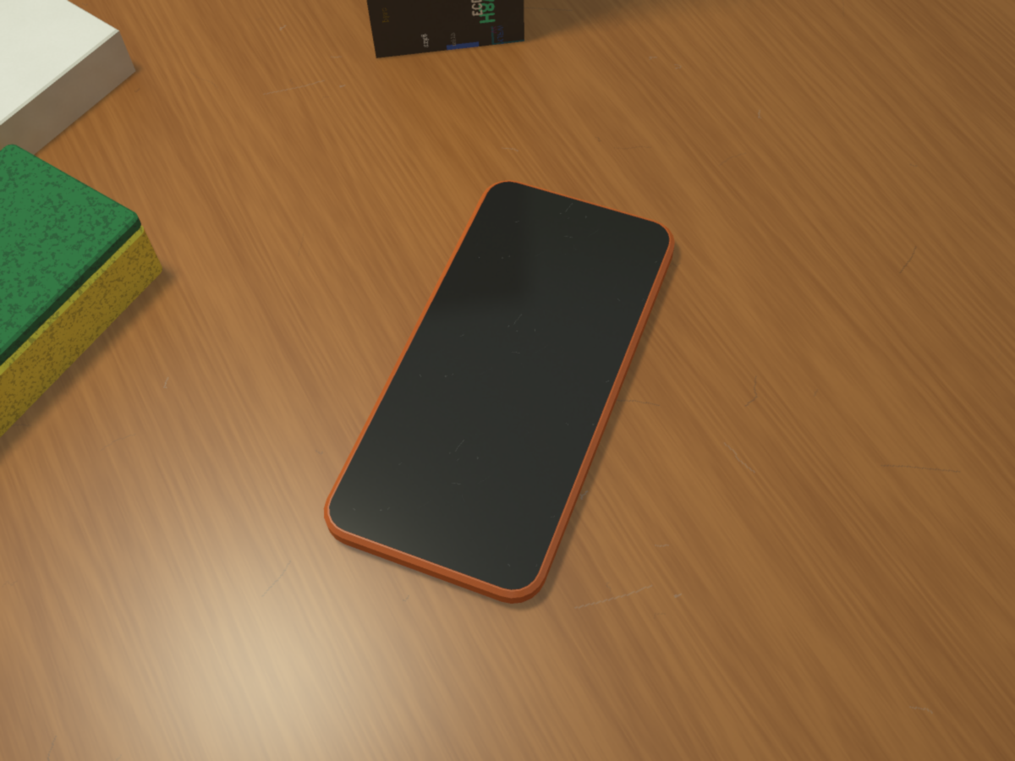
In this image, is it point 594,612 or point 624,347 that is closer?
point 594,612

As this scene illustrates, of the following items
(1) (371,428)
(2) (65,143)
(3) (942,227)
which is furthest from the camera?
(2) (65,143)

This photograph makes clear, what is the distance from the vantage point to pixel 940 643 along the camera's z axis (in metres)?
0.344

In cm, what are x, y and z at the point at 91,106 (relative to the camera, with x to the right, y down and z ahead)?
(-16.7, -11.0, 46.2)

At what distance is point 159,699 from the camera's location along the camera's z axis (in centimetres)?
34.1

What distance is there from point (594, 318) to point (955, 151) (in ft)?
0.532

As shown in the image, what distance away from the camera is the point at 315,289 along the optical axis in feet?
1.362

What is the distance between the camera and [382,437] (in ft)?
1.229

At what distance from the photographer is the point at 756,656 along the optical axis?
343 millimetres

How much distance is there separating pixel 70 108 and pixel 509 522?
0.248 metres

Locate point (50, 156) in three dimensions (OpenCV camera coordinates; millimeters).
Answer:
(-179, -88, 451)

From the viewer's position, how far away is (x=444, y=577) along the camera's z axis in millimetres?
354

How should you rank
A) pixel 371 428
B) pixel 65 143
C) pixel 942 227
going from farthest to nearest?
pixel 65 143
pixel 942 227
pixel 371 428

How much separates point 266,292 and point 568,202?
0.375 feet

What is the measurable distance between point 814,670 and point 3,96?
13.94 inches

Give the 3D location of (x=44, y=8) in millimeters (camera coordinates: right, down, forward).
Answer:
(-185, -149, 460)

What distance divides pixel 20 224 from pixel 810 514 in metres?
0.280

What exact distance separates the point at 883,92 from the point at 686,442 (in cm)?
17.9

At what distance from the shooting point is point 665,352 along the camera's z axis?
1.306ft

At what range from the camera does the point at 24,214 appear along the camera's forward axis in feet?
1.293

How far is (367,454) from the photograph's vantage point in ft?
1.219

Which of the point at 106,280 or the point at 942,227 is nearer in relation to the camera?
the point at 106,280

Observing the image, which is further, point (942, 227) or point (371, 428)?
point (942, 227)
